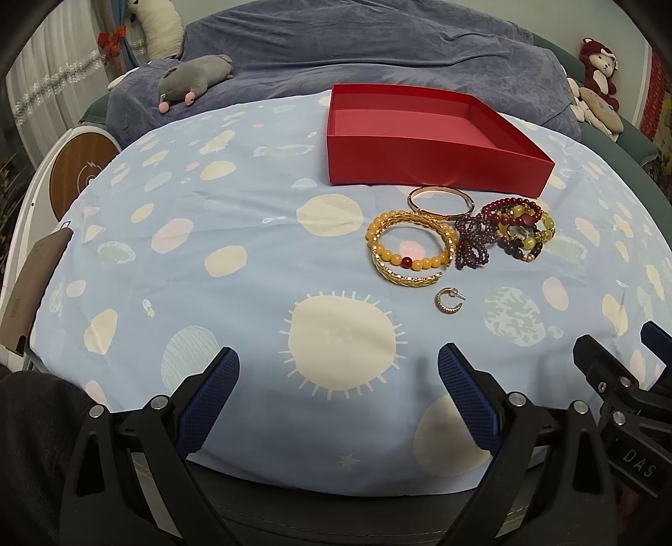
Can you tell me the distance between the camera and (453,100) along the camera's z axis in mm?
339

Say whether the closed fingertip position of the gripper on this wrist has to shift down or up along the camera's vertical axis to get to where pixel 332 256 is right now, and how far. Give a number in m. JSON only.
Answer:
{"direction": "up", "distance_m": 0.046}

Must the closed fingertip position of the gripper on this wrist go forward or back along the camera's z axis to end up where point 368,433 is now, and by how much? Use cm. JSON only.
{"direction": "back", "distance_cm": 1.9}

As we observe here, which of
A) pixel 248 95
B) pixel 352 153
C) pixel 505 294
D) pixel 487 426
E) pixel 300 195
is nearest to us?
pixel 487 426

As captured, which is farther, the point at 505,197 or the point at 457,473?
the point at 505,197

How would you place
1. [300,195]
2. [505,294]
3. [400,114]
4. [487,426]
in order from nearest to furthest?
[487,426] < [505,294] < [300,195] < [400,114]

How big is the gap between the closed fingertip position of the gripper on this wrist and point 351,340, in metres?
0.02

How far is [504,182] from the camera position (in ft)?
0.70

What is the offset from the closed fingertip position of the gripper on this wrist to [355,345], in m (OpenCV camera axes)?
(0.011, 0.006, 0.011)

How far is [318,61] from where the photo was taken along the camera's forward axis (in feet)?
3.11

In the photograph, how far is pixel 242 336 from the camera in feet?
0.48

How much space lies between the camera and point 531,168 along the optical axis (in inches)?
7.61

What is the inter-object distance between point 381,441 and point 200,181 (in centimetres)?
30.4

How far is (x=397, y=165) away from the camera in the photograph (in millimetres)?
212

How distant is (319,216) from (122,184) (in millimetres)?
362

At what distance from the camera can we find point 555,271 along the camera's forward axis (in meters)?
0.16

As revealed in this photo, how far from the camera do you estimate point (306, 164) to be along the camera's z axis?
260mm

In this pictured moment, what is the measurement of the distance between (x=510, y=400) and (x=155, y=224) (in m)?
0.31

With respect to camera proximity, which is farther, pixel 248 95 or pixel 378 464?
pixel 248 95

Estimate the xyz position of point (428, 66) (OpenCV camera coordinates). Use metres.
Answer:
(0.449, -1.009, 0.902)

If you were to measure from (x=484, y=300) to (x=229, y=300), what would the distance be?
0.564ft

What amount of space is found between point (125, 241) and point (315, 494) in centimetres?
28.5

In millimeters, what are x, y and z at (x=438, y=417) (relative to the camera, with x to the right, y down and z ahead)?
(54, 76, 113)

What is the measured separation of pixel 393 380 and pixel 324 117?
381 millimetres

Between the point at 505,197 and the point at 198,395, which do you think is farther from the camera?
the point at 505,197

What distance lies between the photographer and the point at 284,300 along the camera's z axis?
161 mm

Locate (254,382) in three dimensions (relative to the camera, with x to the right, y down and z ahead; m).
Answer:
(-0.045, 0.061, 0.129)
